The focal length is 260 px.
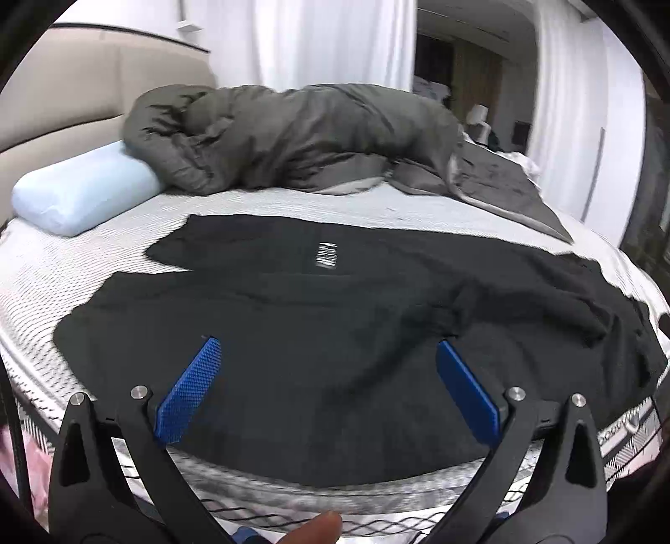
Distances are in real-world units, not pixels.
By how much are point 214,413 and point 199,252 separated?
10.62 inches

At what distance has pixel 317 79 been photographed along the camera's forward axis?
1713 millimetres

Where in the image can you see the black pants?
[318,318]

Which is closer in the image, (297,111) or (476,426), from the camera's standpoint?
(476,426)

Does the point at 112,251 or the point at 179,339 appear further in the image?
the point at 112,251

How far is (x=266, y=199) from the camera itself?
62.7 centimetres

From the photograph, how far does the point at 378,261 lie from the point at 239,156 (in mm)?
543

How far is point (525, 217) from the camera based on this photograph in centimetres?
62.4

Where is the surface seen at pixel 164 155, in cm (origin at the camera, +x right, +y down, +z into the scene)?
(-47.6, -32.3, 59.9)

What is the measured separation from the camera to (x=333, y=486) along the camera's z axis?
119mm

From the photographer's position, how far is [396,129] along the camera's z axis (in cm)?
83.2

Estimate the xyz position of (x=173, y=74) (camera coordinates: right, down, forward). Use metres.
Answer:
(-0.962, -1.199, 1.059)

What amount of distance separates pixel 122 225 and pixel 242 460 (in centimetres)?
55.5

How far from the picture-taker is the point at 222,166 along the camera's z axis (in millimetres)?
679

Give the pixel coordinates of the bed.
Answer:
[50,268]

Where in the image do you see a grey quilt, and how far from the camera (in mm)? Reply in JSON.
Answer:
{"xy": [292, 138], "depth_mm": 710}

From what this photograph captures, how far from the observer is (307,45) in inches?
61.35

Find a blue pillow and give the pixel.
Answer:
[79, 197]

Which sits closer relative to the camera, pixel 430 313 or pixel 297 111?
pixel 430 313

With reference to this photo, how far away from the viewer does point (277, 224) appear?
46.6 cm

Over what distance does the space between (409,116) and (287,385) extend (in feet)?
3.18
